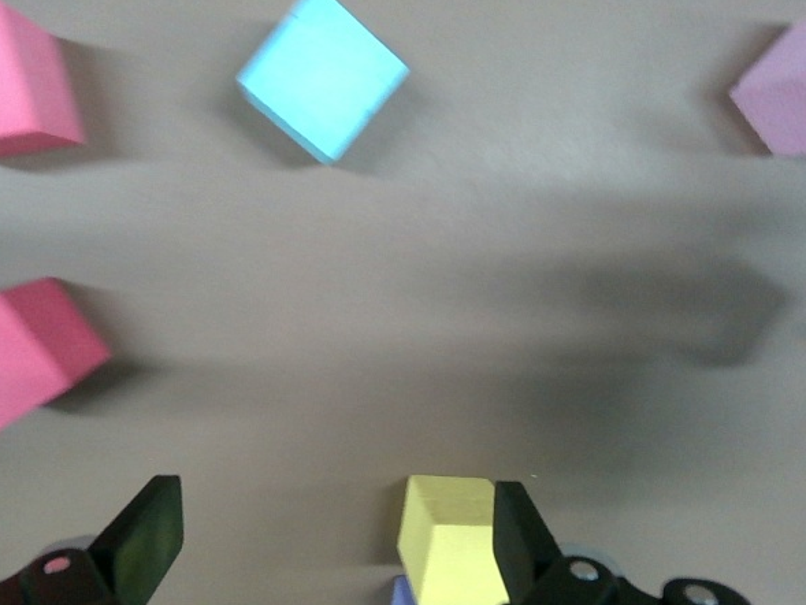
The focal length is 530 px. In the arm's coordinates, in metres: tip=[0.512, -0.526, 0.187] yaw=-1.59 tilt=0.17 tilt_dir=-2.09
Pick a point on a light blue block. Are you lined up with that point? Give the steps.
Light blue block: at (320, 75)
Spot straight below the gripper: (312, 352)
Gap right in the picture ≈ 0.007 m
Gap up in the picture ≈ 0.159 m
Picture right, in the arm's axes = (cos(yaw), sin(yaw)) = (cos(-1.59), sin(-1.59)) = (-0.019, -1.000)
Picture up, in the arm's axes = (-sin(yaw), cos(yaw)) = (1.000, -0.019)
Move = gap right × picture right + gap up × picture up = 0.007 × (-0.019, -1.000) + 0.159 × (1.000, -0.019) = (0.159, -0.010) m
New position = tip + move = (0.512, -0.526) + (0.159, -0.010) = (0.671, -0.536) m
Distance to move = √(0.159² + (-0.010)²) = 0.159 m
Lined up (within 0.02 m)? 0.159 ≥ 0.02, so no
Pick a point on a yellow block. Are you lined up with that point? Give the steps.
Yellow block: at (445, 537)
Spot straight below the gripper: (312, 352)
Gap right in the picture ≈ 0.074 m
Gap up in the picture ≈ -0.106 m
Picture right, in the arm's axes = (cos(yaw), sin(yaw)) = (cos(-1.59), sin(-1.59)) = (-0.019, -1.000)
Picture up, in the arm's axes = (-sin(yaw), cos(yaw)) = (1.000, -0.019)
Move = gap right × picture right + gap up × picture up = 0.074 × (-0.019, -1.000) + (-0.106) × (1.000, -0.019) = (-0.107, -0.072) m
New position = tip + move = (0.512, -0.526) + (-0.107, -0.072) = (0.405, -0.598) m
Distance to move = √((-0.107)² + (-0.072)²) = 0.129 m
Lined up (within 0.02 m)? 0.129 ≥ 0.02, so no
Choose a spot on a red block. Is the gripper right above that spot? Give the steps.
Red block: at (19, 345)
Spot straight below the gripper: (312, 352)
Gap right in the picture ≈ -0.151 m
Gap up in the picture ≈ 0.028 m
Picture right, in the arm's axes = (cos(yaw), sin(yaw)) = (cos(-1.59), sin(-1.59)) = (-0.019, -1.000)
Picture up, in the arm's axes = (-sin(yaw), cos(yaw)) = (1.000, -0.019)
Move = gap right × picture right + gap up × picture up = -0.151 × (-0.019, -1.000) + 0.028 × (1.000, -0.019) = (0.031, 0.150) m
New position = tip + move = (0.512, -0.526) + (0.031, 0.150) = (0.543, -0.376) m
Distance to move = √(0.031² + 0.150²) = 0.153 m
Lined up (within 0.02 m)? 0.153 ≥ 0.02, so no
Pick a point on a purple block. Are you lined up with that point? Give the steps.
Purple block: at (768, 95)
Spot straight below the gripper: (312, 352)
Gap right in the picture ≈ 0.296 m
Gap up in the picture ≈ 0.162 m
Picture right, in the arm's axes = (cos(yaw), sin(yaw)) = (cos(-1.59), sin(-1.59)) = (-0.019, -1.000)
Picture up, in the arm's axes = (-sin(yaw), cos(yaw)) = (1.000, -0.019)
Move = gap right × picture right + gap up × picture up = 0.296 × (-0.019, -1.000) + 0.162 × (1.000, -0.019) = (0.156, -0.299) m
New position = tip + move = (0.512, -0.526) + (0.156, -0.299) = (0.668, -0.825) m
Distance to move = √(0.156² + (-0.299)²) = 0.337 m
Lined up (within 0.02 m)? 0.337 ≥ 0.02, so no
